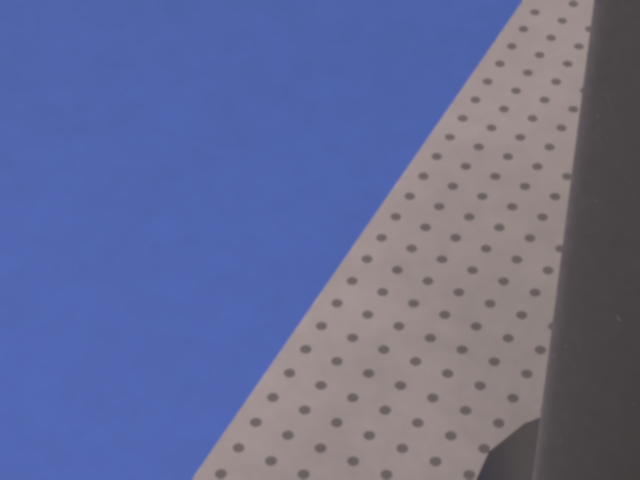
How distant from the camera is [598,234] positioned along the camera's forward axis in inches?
24.49

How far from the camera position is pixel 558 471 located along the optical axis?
28.08 inches

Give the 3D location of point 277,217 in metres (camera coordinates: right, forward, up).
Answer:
(-0.053, 2.429, 0.028)

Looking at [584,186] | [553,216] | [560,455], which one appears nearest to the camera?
[584,186]

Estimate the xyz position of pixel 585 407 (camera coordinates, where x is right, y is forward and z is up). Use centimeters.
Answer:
(9.1, 67.5, -5.8)

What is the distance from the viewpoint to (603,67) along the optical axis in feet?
1.909

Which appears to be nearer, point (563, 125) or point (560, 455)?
point (560, 455)

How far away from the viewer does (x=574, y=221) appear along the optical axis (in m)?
0.638

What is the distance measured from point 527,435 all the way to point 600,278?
17.6 centimetres

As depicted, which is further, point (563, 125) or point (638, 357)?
point (563, 125)

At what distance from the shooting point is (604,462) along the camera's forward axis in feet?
2.256

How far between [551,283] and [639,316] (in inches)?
18.17

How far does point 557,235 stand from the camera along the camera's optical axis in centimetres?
111.7

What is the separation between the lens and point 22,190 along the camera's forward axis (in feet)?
8.083

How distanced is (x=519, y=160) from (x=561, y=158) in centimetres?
2.5

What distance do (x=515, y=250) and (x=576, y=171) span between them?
481 millimetres

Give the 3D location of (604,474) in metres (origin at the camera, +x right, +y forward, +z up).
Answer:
(0.100, 0.692, -0.083)

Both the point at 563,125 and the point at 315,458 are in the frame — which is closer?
the point at 315,458

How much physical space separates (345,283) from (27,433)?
1168mm

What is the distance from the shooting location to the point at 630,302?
62.9cm

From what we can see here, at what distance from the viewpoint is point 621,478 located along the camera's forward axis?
2.256 feet

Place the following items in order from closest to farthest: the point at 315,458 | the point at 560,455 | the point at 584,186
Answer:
the point at 584,186, the point at 560,455, the point at 315,458

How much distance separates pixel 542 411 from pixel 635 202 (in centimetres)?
14.3
